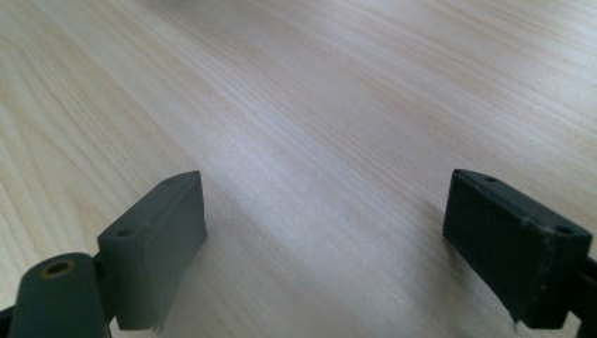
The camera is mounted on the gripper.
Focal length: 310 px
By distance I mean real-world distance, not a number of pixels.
Prompt: Between the spot at (273, 93) and the spot at (487, 203), what's the distance?
Response: 9.1 cm.

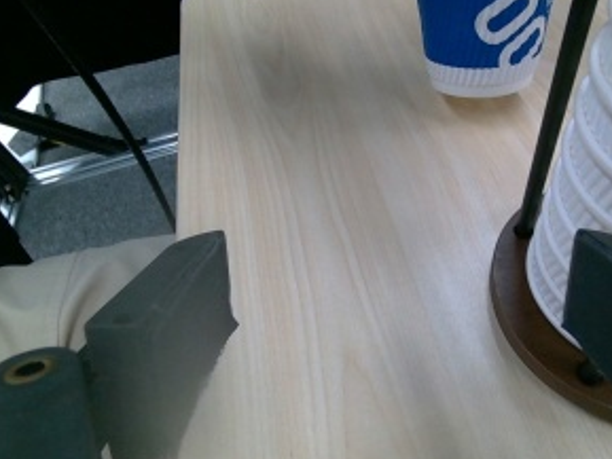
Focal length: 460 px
Prompt: Between the spot at (365, 347) and the spot at (176, 28), what's the distance?
Response: 136.4 cm.

